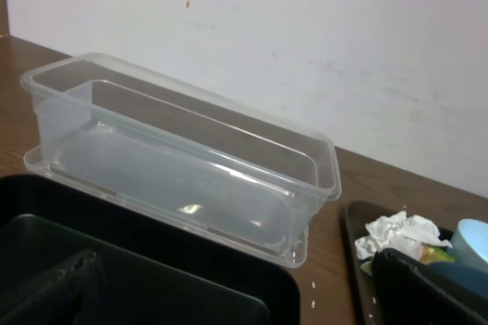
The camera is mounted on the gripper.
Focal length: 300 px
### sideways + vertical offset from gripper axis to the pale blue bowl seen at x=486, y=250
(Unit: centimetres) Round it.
right by 32, down by 20

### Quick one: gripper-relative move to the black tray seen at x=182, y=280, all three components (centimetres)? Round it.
left by 5, down by 14, forward by 12

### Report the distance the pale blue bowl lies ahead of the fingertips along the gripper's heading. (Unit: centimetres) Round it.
22

